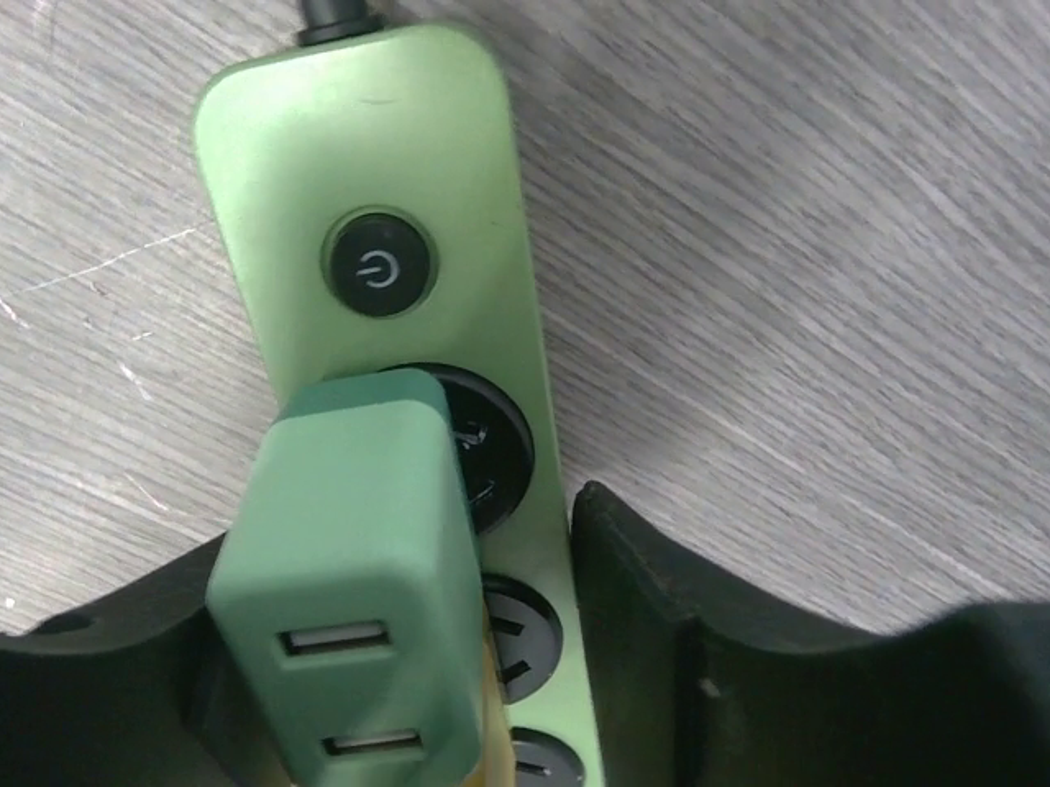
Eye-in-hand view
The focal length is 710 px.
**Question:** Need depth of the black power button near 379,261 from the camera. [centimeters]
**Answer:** 10.4 cm

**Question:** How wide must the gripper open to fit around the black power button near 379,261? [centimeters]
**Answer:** 1.5 cm

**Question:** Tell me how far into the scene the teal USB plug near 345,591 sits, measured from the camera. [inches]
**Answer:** 3.0 in

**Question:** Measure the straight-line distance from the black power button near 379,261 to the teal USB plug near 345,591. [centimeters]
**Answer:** 4.9 cm

